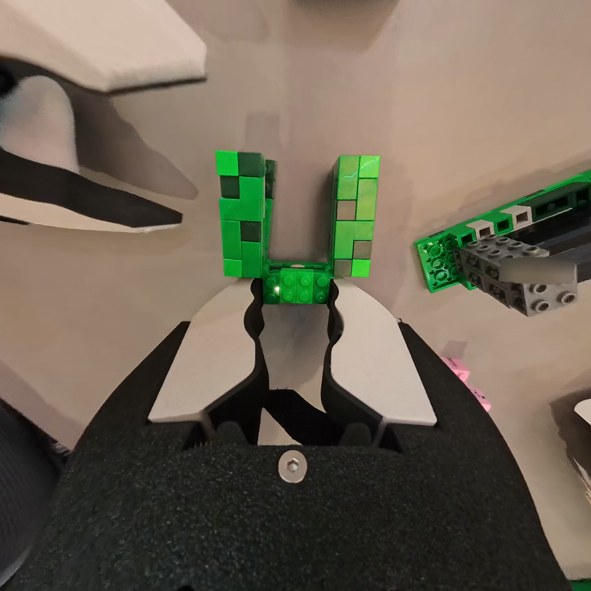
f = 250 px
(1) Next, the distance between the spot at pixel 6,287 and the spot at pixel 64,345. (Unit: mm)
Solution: 54 mm
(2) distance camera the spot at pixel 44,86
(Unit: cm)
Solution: 9.8 cm
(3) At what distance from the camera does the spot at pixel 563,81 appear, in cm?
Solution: 10.8 cm
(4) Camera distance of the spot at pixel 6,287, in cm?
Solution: 17.4 cm
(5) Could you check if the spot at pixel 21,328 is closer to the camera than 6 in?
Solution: no
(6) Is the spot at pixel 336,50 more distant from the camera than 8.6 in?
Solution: no
